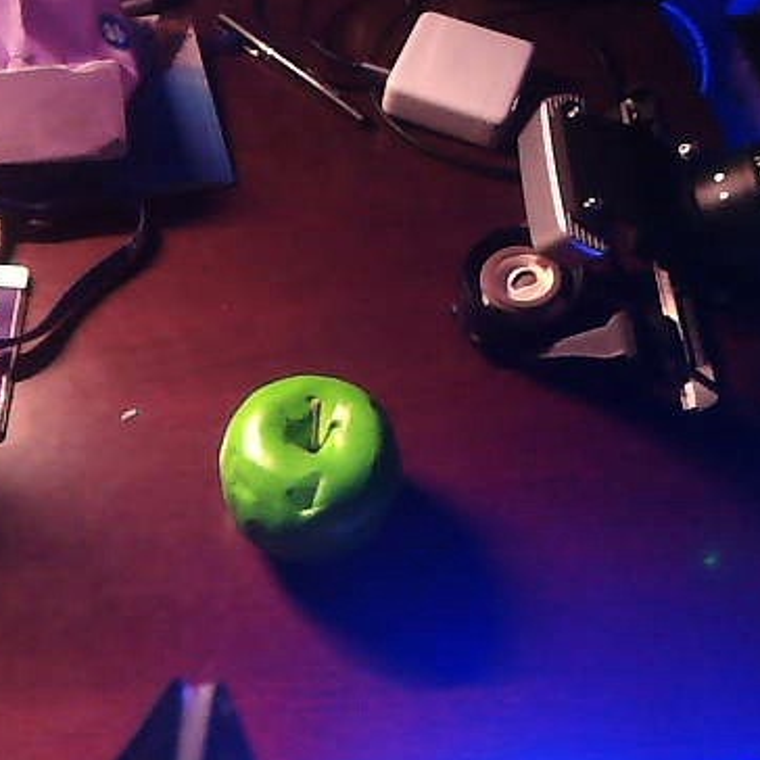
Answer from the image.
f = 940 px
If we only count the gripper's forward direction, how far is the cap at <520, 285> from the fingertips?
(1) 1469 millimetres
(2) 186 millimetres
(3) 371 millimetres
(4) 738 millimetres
3
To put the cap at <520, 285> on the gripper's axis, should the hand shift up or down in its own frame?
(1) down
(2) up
1
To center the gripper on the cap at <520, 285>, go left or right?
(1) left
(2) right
2
